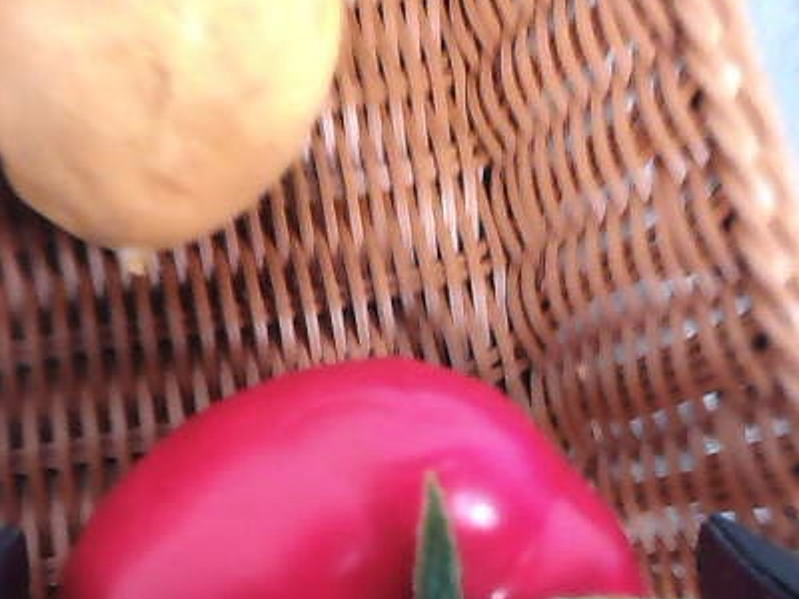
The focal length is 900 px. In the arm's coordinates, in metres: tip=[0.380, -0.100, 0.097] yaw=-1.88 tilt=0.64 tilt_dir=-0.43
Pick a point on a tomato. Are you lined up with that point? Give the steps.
Tomato: pixel (238, 576)
Where the gripper would land, going straight down: (373, 546)
Error right in the picture ≈ -0.017 m
Error up in the picture ≈ -0.005 m
Picture right, in the arm's axes = (cos(yaw), sin(yaw)) = (cos(-1.88), sin(-1.88)) = (-0.304, -0.953)
Picture up, in the arm's axes = (-sin(yaw), cos(yaw)) = (0.953, -0.304)
Move = error right × picture right + error up × picture up = -0.017 × (-0.304, -0.953) + (-0.005) × (0.953, -0.304) = (0.000, 0.018) m
New position = tip + move = (0.380, -0.100) + (0.000, 0.018) = (0.380, -0.082) m
Length of the move = √(0.000² + 0.018²) = 0.018 m
Lined up (within 0.02 m)? 0.018 < 0.02, so yes
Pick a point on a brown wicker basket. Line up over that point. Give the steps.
Brown wicker basket: pixel (540, 198)
Where the gripper would land, going straight down: (373, 546)
Error right in the picture ≈ 0.040 m
Error up in the picture ≈ 0.072 m
Picture right, in the arm's axes = (cos(yaw), sin(yaw)) = (cos(-1.88), sin(-1.88)) = (-0.304, -0.953)
Picture up, in the arm's axes = (-sin(yaw), cos(yaw)) = (0.953, -0.304)
Move = error right × picture right + error up × picture up = 0.040 × (-0.304, -0.953) + 0.072 × (0.953, -0.304) = (0.056, -0.060) m
New position = tip + move = (0.380, -0.100) + (0.056, -0.060) = (0.436, -0.160) m
Length of the move = √(0.056² + (-0.060)²) = 0.082 m
Lined up to begin with (within 0.02 m)? 0.082 ≥ 0.02, so no
